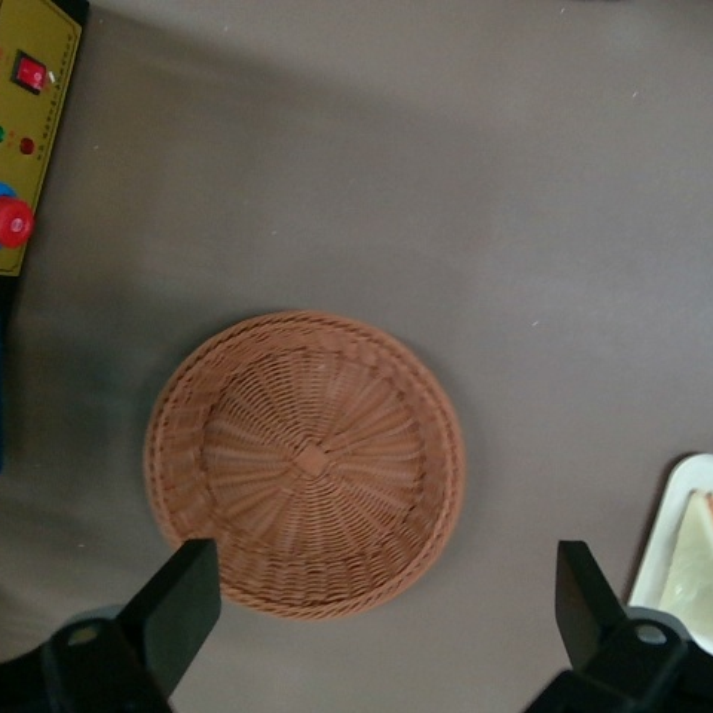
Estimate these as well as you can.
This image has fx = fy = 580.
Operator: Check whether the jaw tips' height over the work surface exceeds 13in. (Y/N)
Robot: Y
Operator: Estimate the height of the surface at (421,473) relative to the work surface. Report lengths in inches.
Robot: 0.7in
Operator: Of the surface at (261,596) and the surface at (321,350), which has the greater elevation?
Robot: The surface at (261,596)
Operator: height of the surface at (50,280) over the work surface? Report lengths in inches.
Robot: 0.0in
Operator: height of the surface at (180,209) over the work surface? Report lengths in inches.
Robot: 0.0in
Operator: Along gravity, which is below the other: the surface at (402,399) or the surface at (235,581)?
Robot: The surface at (402,399)
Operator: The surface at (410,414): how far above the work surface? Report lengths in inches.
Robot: 0.7in
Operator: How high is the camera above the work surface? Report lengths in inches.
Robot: 22.2in
